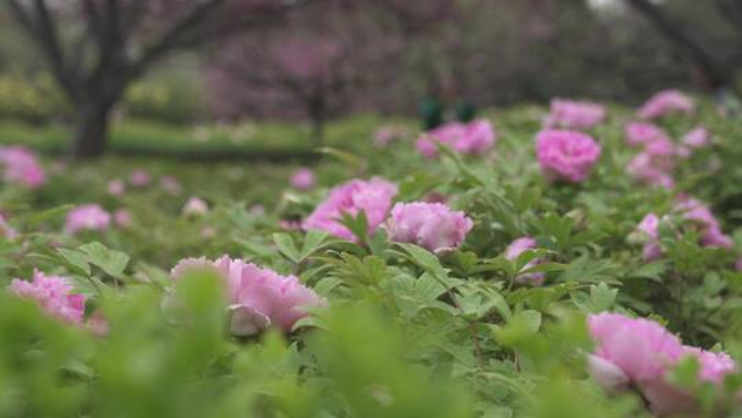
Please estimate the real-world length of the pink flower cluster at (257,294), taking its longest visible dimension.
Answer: approx. 0.17 metres
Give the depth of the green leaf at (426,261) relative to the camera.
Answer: approx. 1.40 metres
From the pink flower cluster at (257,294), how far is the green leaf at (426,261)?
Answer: approx. 0.20 metres
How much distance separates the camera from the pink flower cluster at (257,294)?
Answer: approx. 1.36 metres
